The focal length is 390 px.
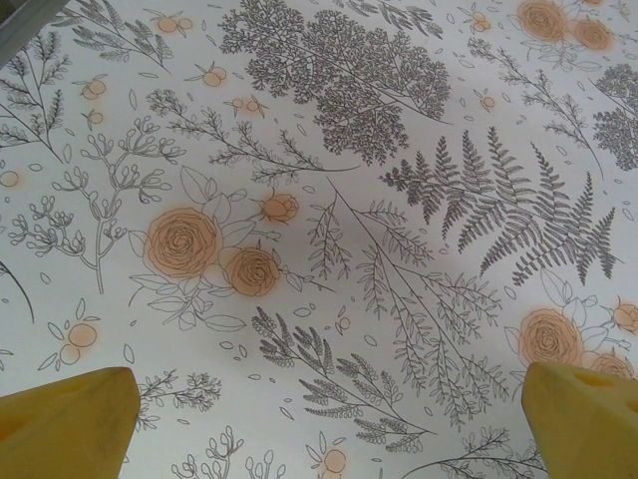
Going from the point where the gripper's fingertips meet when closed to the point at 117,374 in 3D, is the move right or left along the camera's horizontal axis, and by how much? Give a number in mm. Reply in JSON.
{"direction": "left", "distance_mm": 48}

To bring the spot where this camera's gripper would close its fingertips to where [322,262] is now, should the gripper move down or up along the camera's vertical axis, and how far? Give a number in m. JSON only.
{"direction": "up", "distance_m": 0.022}

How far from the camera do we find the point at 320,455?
0.191 meters

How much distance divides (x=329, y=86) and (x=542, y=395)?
0.215m

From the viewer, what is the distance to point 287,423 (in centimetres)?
19.3

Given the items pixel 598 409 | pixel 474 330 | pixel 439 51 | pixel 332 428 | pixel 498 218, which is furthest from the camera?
pixel 439 51

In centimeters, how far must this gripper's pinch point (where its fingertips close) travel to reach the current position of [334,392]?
11.5

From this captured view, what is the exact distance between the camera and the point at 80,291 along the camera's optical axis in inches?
7.70

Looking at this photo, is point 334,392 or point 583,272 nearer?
point 334,392

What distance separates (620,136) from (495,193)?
0.372 ft

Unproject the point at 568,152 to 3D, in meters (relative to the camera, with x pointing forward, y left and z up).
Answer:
(0.262, -0.168, 0.060)

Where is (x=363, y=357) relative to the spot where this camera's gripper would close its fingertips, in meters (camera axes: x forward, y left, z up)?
(0.113, -0.020, -0.028)

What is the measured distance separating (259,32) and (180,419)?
0.234 m

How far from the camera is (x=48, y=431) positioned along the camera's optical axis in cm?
6.6

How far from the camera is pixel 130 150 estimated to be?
219 mm

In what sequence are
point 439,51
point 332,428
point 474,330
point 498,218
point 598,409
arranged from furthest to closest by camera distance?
point 439,51 > point 498,218 > point 474,330 > point 332,428 > point 598,409

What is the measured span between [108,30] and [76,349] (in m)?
0.190

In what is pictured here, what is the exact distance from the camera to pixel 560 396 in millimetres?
80

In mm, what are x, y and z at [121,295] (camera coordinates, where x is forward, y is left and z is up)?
(198, 103, -29)

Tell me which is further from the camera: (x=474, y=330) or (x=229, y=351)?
(x=474, y=330)

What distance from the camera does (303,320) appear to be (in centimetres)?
20.7

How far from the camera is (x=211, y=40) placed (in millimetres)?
246

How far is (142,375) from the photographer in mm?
189

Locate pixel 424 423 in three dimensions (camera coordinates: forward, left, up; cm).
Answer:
(20.2, -5.3, -9.6)

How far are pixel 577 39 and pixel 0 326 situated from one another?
16.26 inches

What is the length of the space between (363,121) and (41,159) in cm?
18.6

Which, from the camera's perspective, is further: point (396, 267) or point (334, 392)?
point (396, 267)
